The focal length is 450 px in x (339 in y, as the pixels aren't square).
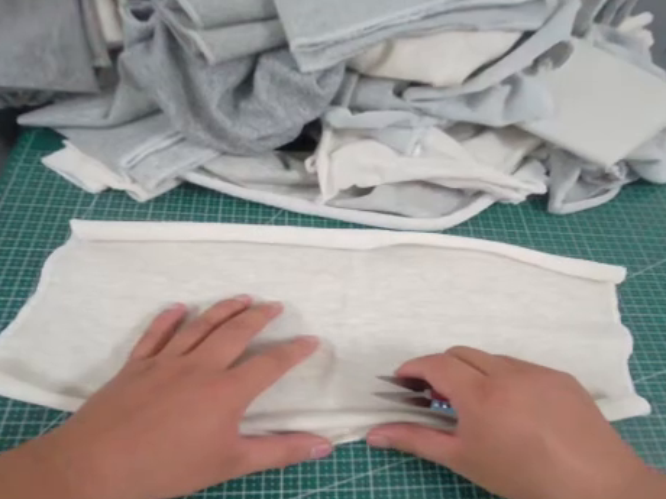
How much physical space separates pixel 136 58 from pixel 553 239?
13.95 inches

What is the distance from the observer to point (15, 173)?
359 millimetres

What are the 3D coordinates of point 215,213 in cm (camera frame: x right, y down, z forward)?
(-9.1, -3.4, 35.9)

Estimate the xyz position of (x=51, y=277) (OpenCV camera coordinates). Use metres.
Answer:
(-0.180, 0.025, 0.287)

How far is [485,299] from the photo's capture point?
324 millimetres

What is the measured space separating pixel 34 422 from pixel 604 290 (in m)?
0.41

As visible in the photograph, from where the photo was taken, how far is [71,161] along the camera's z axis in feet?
1.21

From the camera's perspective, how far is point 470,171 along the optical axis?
0.37 metres

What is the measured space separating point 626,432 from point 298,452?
0.22m

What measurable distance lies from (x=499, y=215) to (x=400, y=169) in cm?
10.4

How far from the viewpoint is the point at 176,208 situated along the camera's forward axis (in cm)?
35.5

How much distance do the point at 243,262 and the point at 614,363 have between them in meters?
0.28

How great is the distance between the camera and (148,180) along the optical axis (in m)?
0.34

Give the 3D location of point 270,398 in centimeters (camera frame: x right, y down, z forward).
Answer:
(-3.8, 11.9, 25.0)

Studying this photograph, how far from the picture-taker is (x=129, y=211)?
1.138 feet

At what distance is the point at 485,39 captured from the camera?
35.0 cm

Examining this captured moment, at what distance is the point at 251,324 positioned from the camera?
0.27 m
